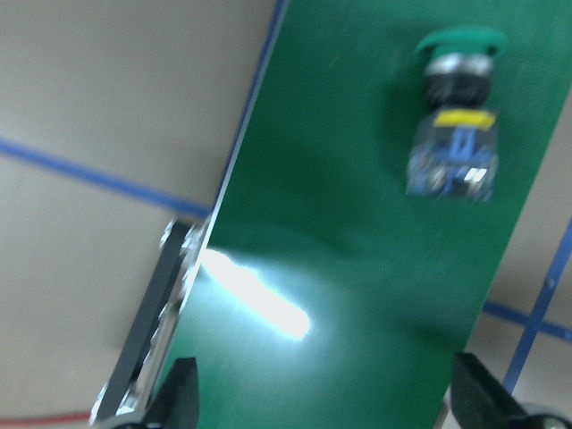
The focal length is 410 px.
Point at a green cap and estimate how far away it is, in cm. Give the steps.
Location: (483, 40)
Edge pixels: (418, 44), (507, 40)
Apparent span = √((507 - 418)² + (44 - 40)²) = 89 px
Real span ≈ 4.3 cm
Depth = focal length × real span / apparent span = 410 × 4.3 / 89 = 19.8 cm
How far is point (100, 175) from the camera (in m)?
0.285
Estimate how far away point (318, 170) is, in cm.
20.8
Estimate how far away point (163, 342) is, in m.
0.224
